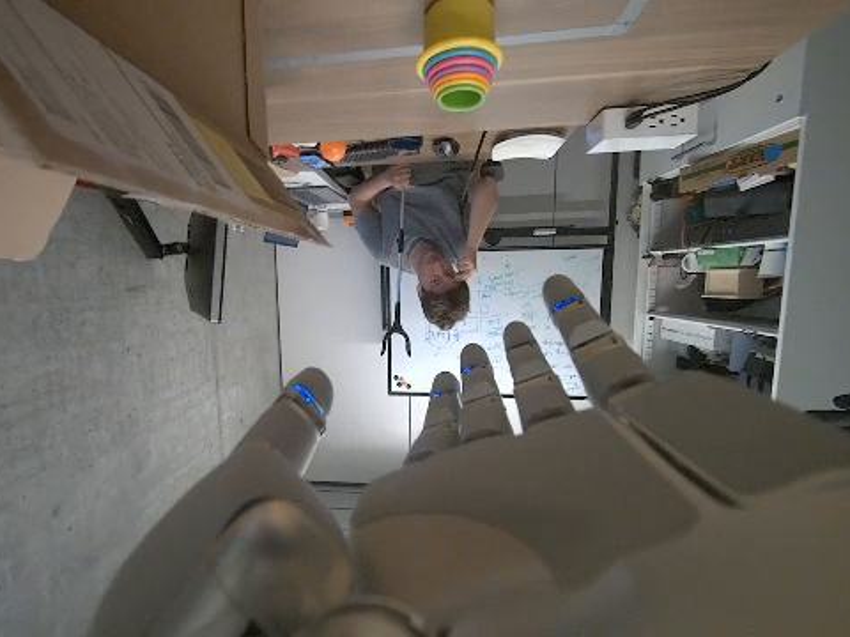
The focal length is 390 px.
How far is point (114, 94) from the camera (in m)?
0.173
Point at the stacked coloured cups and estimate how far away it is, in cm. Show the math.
Location: (459, 64)
Opposite edges: (418, 56), (502, 56)
Apparent span = 502 - 418 = 84 px
Physical span ~ 8.0 cm
Depth = focal length * physical span / apparent span = 390 * 8.0 / 84 = 37.1 cm
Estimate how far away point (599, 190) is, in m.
2.298
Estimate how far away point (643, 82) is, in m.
0.534
